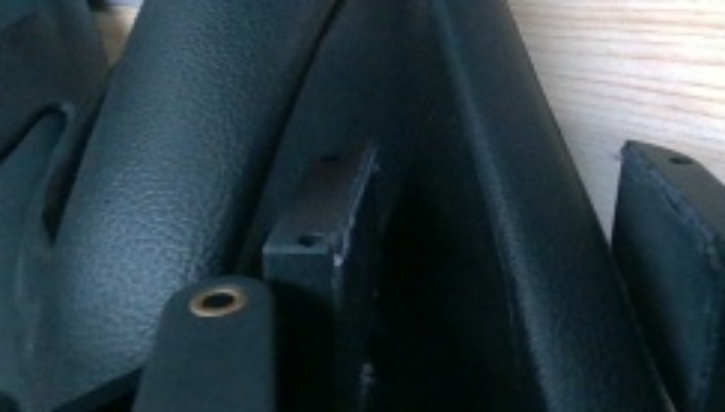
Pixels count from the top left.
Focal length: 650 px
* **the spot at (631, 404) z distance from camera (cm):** 7.5
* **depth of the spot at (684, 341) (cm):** 7.8
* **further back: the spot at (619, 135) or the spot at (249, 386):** spot at (619, 135)
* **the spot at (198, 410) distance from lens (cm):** 5.9
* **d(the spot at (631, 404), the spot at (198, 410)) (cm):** 4.9
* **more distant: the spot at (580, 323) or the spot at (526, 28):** spot at (526, 28)
